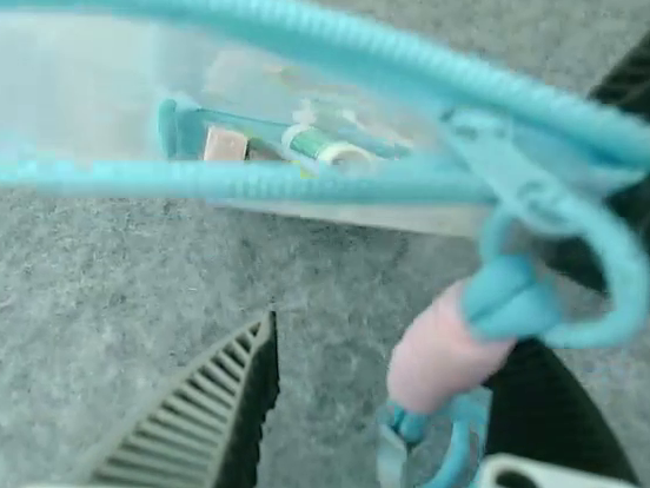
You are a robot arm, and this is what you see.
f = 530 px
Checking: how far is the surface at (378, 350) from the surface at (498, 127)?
5.7 inches
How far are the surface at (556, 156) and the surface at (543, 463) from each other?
1.8 inches
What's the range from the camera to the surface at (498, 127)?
3.0 inches
